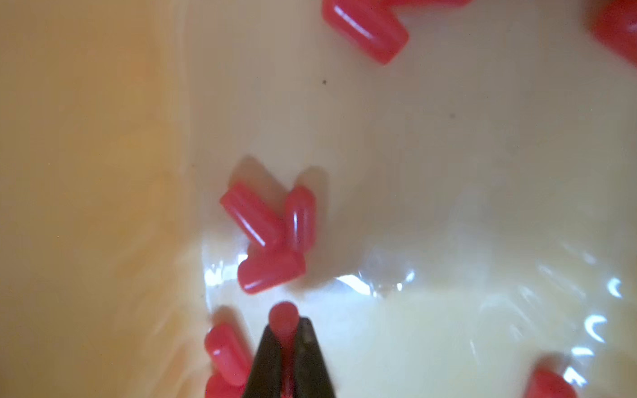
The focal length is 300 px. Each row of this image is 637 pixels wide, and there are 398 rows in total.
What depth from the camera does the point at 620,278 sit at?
0.11 meters

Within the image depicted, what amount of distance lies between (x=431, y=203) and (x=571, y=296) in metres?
0.06

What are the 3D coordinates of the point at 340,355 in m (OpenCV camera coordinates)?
(0.008, 0.055, 0.123)

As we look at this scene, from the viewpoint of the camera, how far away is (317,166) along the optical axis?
9.6 cm

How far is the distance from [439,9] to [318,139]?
0.04 m

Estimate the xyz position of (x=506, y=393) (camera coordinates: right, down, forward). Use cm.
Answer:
(6.9, 6.7, 12.9)

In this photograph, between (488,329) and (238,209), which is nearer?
(238,209)

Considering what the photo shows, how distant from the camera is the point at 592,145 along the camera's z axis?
3.73 inches

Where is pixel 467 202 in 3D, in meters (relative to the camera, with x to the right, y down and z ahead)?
(0.045, 0.000, 0.101)

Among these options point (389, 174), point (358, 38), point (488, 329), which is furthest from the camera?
point (488, 329)

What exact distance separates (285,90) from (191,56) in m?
0.03

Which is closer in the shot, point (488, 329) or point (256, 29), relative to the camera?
point (256, 29)

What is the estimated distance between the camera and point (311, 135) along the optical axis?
92mm

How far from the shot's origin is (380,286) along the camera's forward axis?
0.368 ft

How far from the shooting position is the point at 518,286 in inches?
4.42

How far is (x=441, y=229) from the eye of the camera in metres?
0.10

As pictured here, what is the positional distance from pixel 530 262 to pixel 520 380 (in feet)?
0.15

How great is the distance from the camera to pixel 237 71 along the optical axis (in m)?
0.09

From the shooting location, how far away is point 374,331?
119mm

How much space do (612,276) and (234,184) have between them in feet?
0.41

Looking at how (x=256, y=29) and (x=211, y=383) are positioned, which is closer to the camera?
(x=256, y=29)

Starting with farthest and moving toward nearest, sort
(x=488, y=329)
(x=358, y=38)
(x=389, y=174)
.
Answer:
(x=488, y=329) → (x=389, y=174) → (x=358, y=38)

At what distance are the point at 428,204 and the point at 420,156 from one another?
0.01 meters
